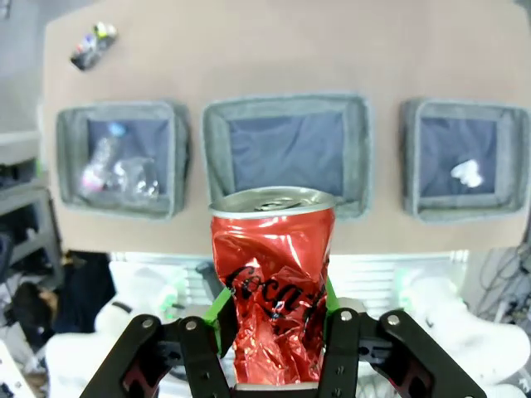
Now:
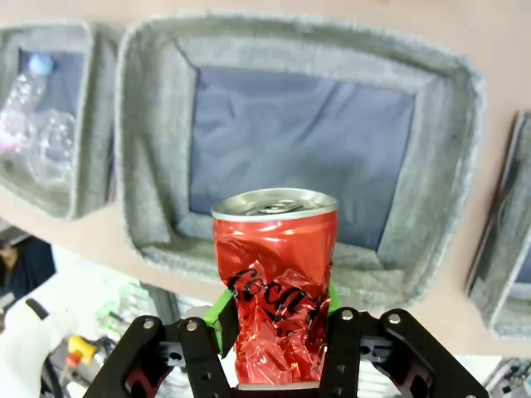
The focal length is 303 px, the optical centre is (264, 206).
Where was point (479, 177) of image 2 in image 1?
[387, 144]
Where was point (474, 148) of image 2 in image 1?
[370, 131]
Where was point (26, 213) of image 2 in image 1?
[105, 237]
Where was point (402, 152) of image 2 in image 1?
[341, 142]
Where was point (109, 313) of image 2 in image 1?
[172, 305]
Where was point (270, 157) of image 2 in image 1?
[276, 160]
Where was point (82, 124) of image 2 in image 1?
[174, 160]
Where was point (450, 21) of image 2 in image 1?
[353, 67]
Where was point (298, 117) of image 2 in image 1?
[286, 137]
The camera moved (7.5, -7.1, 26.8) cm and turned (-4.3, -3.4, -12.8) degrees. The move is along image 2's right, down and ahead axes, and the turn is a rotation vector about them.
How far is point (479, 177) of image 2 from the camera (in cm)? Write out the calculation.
Same point in image 1: (387, 144)
Lens distortion: too large to triangulate
Depth by eye ~ 25.7 cm
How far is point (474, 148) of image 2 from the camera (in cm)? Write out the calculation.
Same point in image 1: (370, 131)
Lens distortion: too large to triangulate
Depth by eye ~ 18.3 cm
